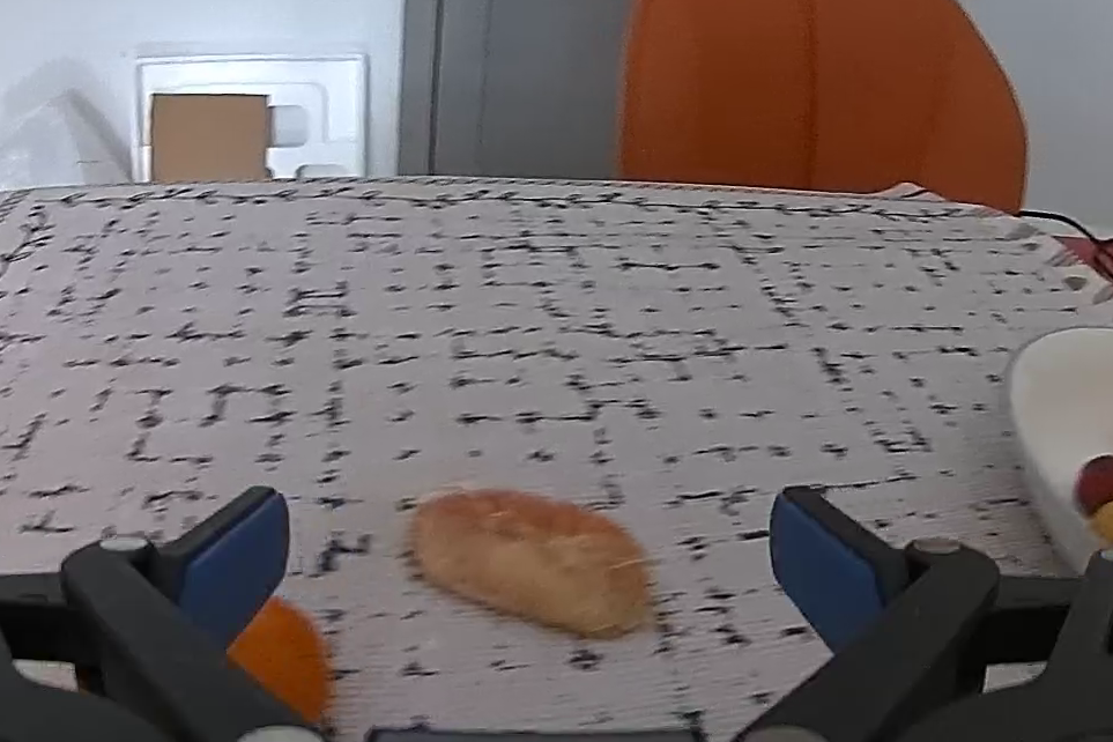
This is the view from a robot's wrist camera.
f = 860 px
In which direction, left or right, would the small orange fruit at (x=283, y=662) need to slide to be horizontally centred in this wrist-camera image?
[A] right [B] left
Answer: [A]
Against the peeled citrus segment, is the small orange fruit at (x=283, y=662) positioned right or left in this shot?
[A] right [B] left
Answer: [B]
